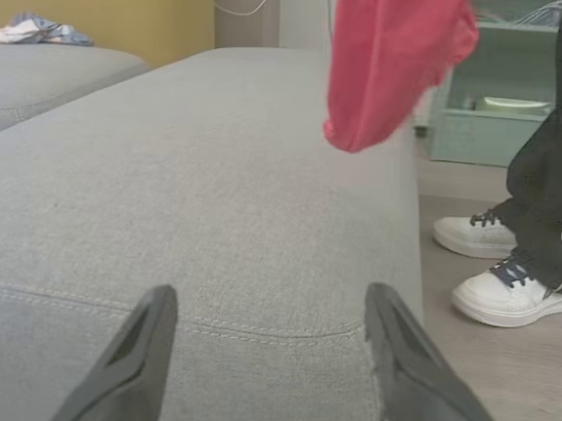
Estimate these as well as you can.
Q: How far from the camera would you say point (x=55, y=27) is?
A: Approximately 119.3 centimetres.
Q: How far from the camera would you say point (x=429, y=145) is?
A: Approximately 165.7 centimetres.
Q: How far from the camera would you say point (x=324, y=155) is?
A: Approximately 52.0 centimetres.
